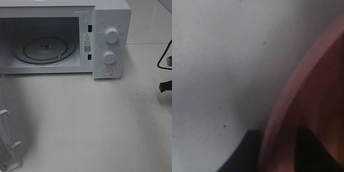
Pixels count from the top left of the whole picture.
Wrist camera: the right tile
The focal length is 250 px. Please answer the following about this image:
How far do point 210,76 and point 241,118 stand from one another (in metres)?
0.024

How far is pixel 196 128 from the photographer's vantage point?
4.66 inches

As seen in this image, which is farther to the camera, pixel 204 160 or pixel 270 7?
pixel 204 160

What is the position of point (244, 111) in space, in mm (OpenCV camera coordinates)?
(-6, 11, 116)

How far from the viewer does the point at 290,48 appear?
4.16 inches

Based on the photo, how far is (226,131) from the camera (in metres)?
0.119

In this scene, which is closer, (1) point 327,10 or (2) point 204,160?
(1) point 327,10

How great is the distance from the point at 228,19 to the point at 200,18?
10 millimetres

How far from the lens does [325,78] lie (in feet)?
0.346

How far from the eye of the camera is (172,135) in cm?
11.9

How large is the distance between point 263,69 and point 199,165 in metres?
0.057

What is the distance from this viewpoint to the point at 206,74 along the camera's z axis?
109 mm

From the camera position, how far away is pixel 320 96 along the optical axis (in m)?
0.108

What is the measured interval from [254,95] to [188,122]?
32 millimetres

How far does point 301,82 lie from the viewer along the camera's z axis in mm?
105

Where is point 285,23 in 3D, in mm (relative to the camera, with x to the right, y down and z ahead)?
(11, -25, 102)

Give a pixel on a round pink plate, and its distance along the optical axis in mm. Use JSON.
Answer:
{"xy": [317, 76], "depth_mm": 105}
